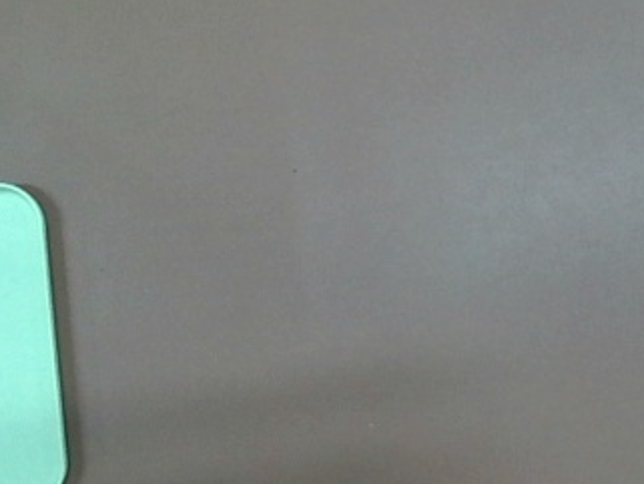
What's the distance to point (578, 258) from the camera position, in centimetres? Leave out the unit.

61

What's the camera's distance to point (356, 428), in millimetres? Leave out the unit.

633

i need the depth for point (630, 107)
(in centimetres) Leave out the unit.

61

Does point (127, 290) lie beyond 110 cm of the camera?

no

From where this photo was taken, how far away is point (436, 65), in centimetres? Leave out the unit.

63

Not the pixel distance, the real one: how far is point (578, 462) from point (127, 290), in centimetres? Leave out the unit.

40

